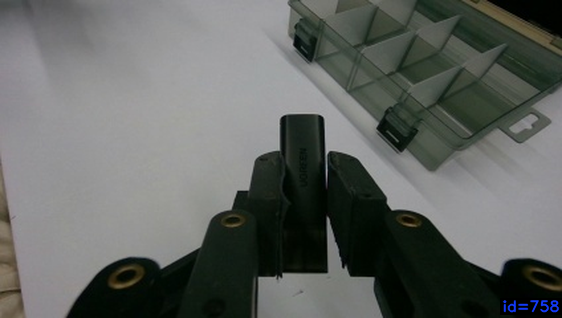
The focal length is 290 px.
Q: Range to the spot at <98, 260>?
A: 15.8 cm
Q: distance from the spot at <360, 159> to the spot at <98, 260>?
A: 17.8 cm
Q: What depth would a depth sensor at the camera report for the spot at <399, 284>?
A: 6.4 cm
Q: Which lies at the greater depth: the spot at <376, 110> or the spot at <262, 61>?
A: The spot at <262, 61>
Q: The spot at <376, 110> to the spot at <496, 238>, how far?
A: 11.9 cm
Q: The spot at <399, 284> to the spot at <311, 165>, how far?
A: 4.1 cm
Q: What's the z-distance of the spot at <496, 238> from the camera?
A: 18.7 cm
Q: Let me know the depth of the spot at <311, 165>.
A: 9.1 cm
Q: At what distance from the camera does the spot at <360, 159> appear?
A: 21.3 cm
